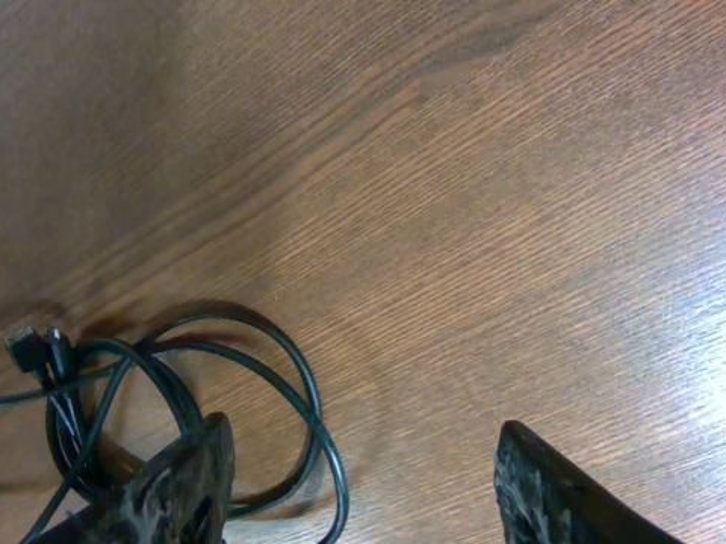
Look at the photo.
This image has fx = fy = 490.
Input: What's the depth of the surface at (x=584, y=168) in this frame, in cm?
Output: 21 cm
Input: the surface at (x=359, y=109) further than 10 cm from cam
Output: yes
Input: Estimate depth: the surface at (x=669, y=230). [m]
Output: 0.20 m
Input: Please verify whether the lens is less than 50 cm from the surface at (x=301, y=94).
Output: yes
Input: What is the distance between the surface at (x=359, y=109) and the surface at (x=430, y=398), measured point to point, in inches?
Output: 6 in
